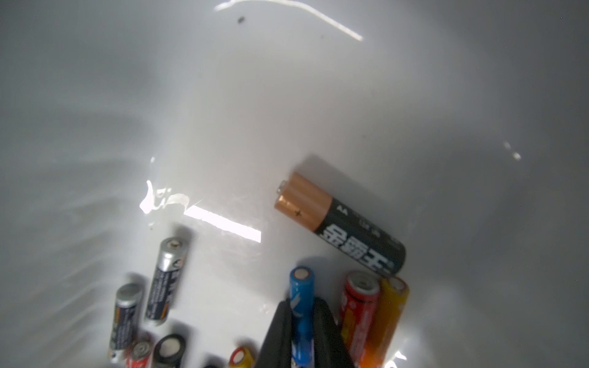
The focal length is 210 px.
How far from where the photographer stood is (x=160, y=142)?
0.079 metres

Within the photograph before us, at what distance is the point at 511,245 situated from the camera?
79 mm

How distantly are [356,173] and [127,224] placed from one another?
0.326 feet

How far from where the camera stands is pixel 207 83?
70 millimetres

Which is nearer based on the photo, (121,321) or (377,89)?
(377,89)

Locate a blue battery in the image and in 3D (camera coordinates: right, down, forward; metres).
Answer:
(301, 286), at (0.002, 0.036, 0.081)

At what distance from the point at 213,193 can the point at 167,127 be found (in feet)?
0.091

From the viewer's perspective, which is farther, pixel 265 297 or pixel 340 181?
pixel 265 297

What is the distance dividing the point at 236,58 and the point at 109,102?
0.040 m

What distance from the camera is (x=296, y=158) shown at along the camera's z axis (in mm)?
75

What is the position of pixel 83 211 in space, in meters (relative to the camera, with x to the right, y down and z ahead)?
(-0.072, 0.007, 0.070)

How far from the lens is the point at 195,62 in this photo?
6.8 centimetres

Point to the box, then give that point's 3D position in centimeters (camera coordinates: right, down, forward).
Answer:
(256,112), at (-1.4, -2.5, 7.1)

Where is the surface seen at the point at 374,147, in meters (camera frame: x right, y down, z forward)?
(0.027, -0.013, 0.072)

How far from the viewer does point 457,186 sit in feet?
0.242

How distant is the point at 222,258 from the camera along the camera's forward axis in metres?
0.093

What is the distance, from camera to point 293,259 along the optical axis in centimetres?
9.0

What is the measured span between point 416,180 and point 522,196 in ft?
0.121
